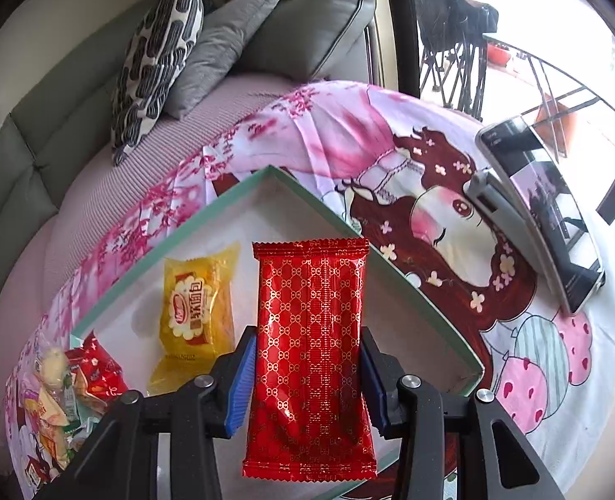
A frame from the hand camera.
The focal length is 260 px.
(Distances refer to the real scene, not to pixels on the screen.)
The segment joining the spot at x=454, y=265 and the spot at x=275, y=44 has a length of 0.51 metres.
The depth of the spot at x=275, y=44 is 0.39 metres.
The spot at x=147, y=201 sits 0.30 metres from the camera.
